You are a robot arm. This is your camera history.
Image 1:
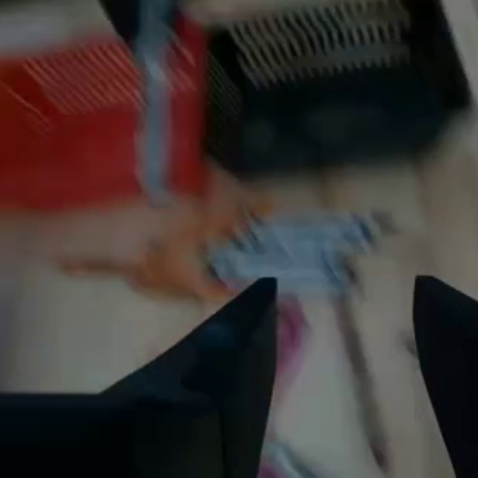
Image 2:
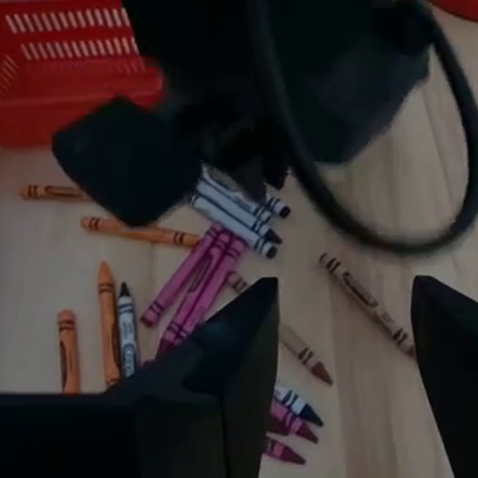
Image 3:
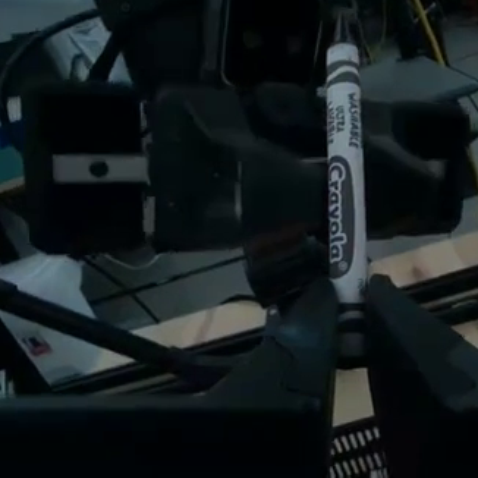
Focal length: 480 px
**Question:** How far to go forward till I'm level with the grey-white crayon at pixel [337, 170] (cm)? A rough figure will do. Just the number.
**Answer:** 1

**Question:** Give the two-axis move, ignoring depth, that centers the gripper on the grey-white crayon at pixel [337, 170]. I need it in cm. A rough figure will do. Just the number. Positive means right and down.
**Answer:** +0, -3

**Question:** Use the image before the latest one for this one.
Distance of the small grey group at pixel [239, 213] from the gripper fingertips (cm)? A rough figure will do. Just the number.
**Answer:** 23

